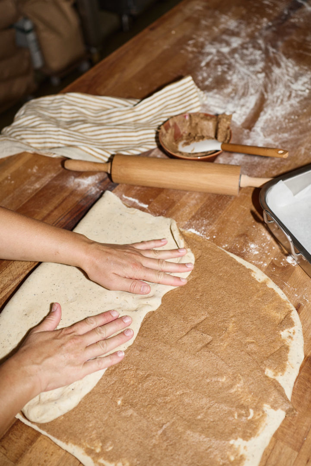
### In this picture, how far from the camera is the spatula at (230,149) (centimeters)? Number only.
100.7

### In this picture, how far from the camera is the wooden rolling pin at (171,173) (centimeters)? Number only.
98.6

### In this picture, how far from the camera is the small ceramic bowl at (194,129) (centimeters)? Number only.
109.4

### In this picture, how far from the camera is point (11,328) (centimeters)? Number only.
84.3

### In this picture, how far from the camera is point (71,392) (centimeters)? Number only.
78.2

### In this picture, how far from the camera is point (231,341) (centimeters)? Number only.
81.7

